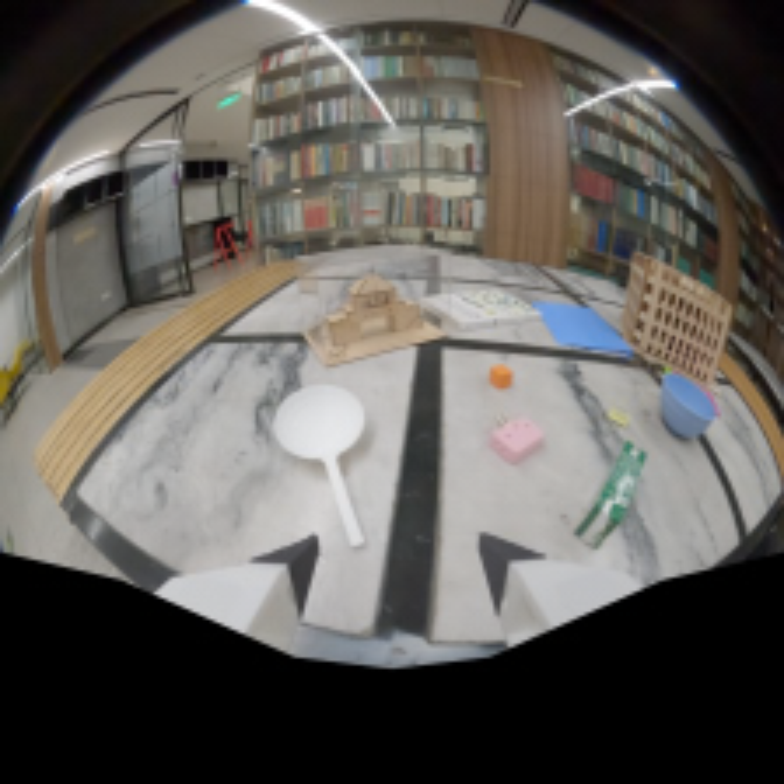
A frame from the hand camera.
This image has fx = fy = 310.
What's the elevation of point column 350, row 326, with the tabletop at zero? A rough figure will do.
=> 4cm
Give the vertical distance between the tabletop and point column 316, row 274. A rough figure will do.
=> 17cm
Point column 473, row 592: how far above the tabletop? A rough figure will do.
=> 0cm
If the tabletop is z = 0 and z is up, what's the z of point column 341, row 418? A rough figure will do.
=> 2cm
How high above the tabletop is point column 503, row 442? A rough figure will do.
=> 2cm
